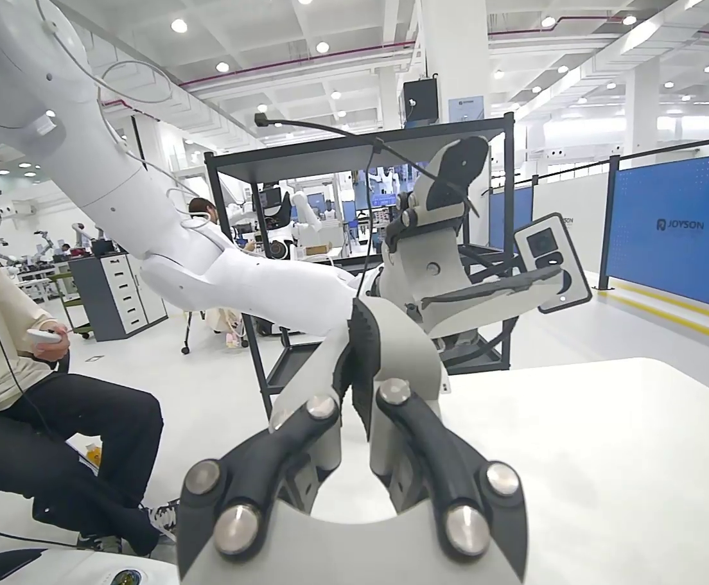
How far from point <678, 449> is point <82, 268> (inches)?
144.4 in
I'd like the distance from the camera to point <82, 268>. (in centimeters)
272.0 cm
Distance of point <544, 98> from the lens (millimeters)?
4346 mm
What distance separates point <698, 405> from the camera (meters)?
0.356 m
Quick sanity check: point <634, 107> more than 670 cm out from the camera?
no
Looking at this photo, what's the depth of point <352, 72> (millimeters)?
4003 mm
